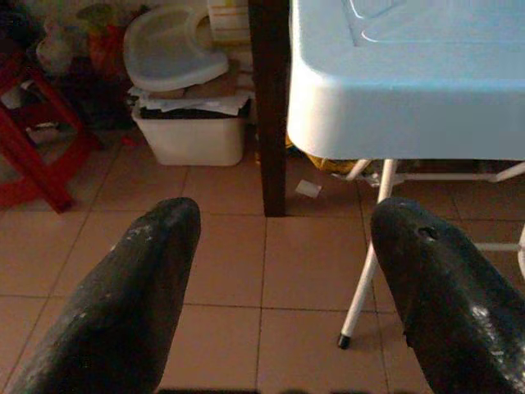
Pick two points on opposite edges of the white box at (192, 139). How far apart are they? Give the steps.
True size ~ 29.6 cm
Endpoints: (144, 134), (243, 145)
Size in pixels = sqrt((243 - 144)**2 + (145 - 134)**2) = 100 px
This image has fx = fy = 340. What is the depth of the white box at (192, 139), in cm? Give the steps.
Depth = focal length * true size / size in pixels = 340 * 29.6 / 100 = 100.6 cm
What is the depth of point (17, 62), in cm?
83.5
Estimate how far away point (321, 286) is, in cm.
81.9
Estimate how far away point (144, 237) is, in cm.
7.1
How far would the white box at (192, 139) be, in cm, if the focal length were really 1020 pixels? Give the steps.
Depth = focal length * true size / size in pixels = 1020 * 29.6 / 100 = 301.9 cm
